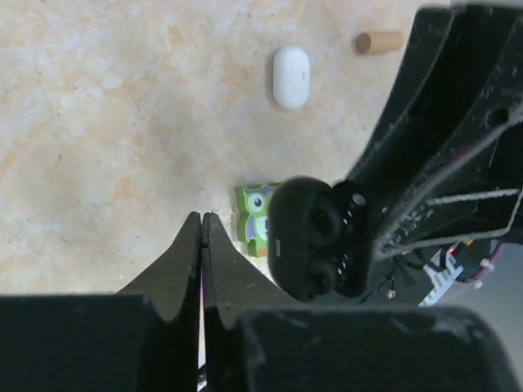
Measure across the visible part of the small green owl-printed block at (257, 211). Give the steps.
Actual size ≈ 7.0 cm
Opposite edges: (257, 185), (257, 257)
Size in pixels = 257 - 185 = 72 px
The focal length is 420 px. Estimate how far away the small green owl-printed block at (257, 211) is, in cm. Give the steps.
Depth = focal length * actual size / size in pixels = 420 * 7.0 / 72 = 40.8 cm
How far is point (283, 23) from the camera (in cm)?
46.4
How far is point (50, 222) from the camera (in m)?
0.359
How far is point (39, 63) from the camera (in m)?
0.370
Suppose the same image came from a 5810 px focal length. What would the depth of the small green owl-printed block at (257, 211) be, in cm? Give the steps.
Depth = focal length * actual size / size in pixels = 5810 * 7.0 / 72 = 564.9 cm
